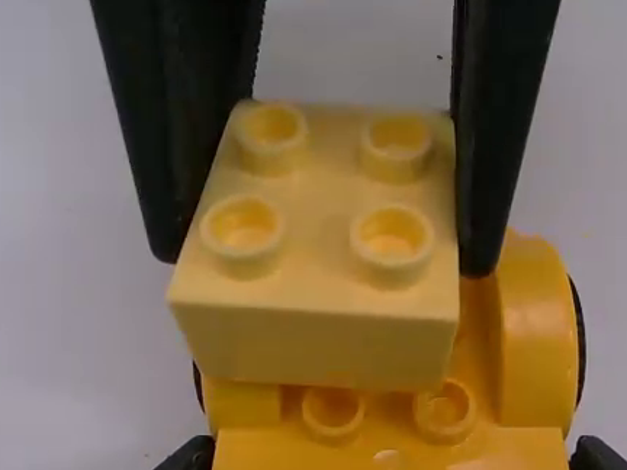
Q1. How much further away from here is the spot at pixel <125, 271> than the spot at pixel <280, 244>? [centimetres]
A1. 5.9 cm

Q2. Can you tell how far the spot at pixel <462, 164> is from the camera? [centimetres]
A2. 6.6 cm

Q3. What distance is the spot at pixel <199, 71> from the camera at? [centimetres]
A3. 7.3 cm

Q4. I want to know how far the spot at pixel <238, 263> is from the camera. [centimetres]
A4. 6.6 cm

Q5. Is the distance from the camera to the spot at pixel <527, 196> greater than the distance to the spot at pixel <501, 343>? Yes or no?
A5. yes

